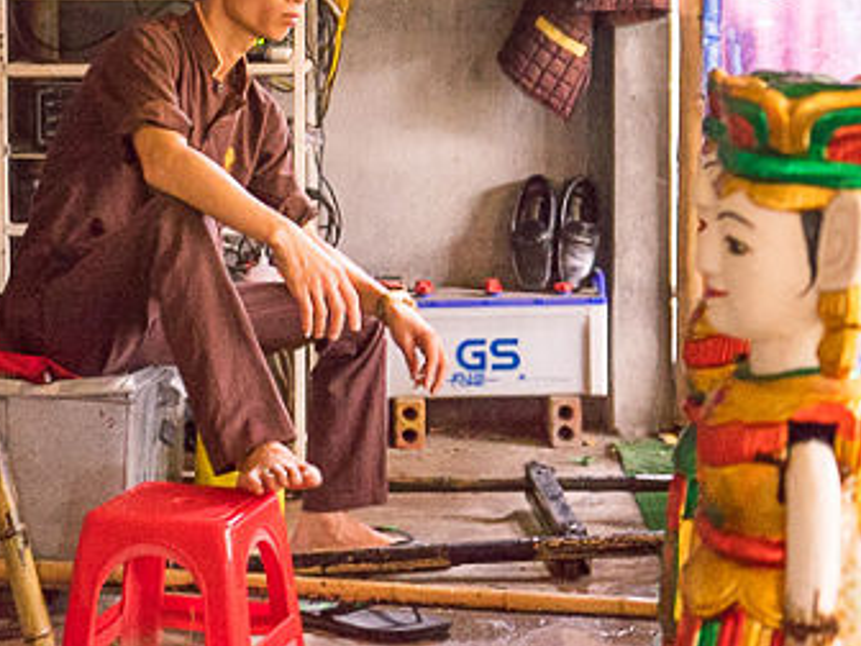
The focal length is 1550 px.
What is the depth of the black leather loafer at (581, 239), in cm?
498.8
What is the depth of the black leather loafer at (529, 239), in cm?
500.8
